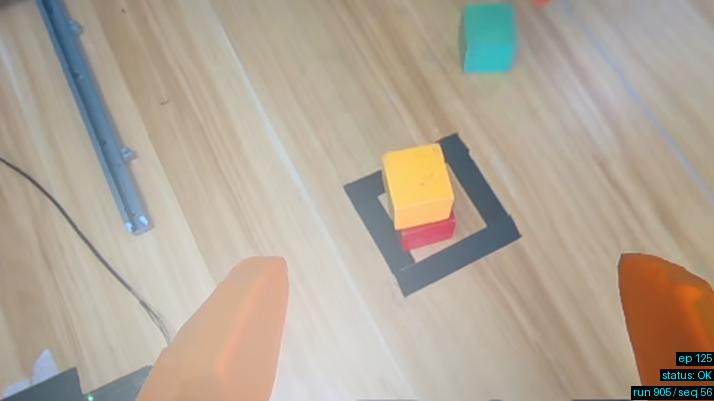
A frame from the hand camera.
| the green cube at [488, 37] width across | 0.046 m. |
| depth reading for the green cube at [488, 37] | 0.459 m. |
